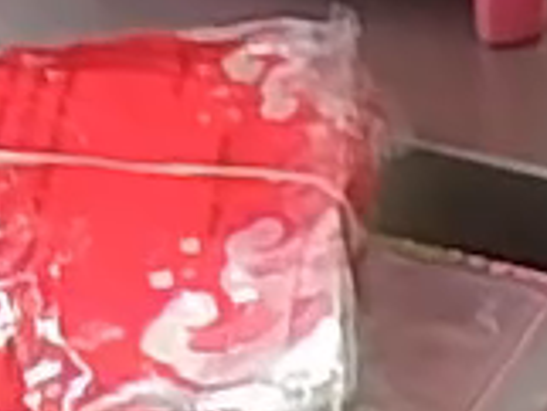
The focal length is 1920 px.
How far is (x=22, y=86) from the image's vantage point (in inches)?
21.96

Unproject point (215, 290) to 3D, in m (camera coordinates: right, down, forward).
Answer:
(-0.015, 0.022, 0.490)

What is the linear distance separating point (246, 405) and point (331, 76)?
11.3cm

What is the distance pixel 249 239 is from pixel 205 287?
0.061 feet

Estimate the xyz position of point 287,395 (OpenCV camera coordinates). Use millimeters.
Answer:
(3, 46, 462)

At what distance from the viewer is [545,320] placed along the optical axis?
20.16 inches

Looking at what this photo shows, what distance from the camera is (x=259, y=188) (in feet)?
1.650

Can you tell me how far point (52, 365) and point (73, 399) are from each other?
11 mm

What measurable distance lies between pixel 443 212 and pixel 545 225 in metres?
0.032

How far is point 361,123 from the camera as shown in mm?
520

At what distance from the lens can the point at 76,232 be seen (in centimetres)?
50.8

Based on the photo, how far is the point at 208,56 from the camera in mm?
556

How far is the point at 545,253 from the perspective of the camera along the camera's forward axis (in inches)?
22.96

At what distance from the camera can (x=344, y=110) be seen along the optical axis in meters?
0.524

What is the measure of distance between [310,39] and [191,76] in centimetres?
3.6

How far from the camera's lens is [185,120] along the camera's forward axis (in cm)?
54.0

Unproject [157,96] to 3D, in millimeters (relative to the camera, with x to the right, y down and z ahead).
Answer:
(-33, -31, 551)
